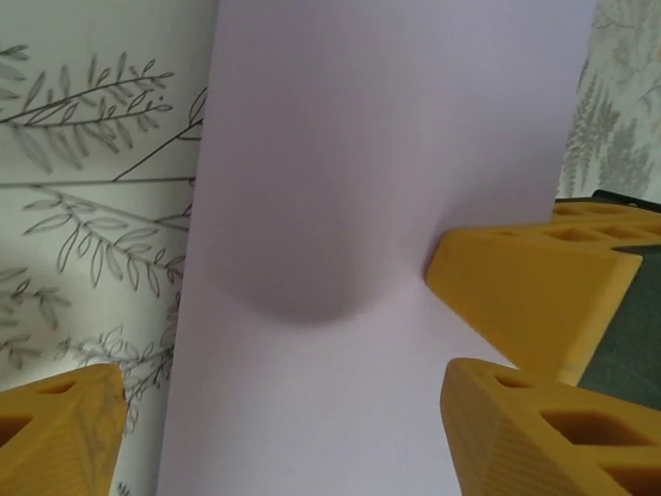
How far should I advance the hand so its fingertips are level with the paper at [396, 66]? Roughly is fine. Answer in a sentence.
In the gripper's forward direction, the gap from the tips to the paper at [396, 66] measures 4 centimetres.
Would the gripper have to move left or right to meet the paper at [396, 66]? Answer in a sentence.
For alignment with the paper at [396, 66], the direction of travel is right.
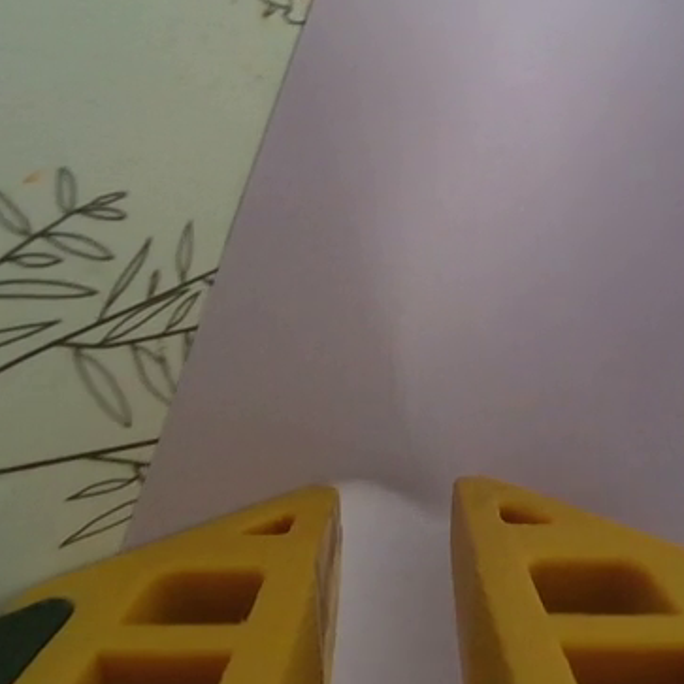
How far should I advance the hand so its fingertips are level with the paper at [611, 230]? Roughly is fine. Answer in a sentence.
In the gripper's forward direction, the gap from the tips to the paper at [611, 230] measures 2 centimetres.
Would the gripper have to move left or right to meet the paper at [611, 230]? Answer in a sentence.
For alignment with the paper at [611, 230], the direction of travel is right.
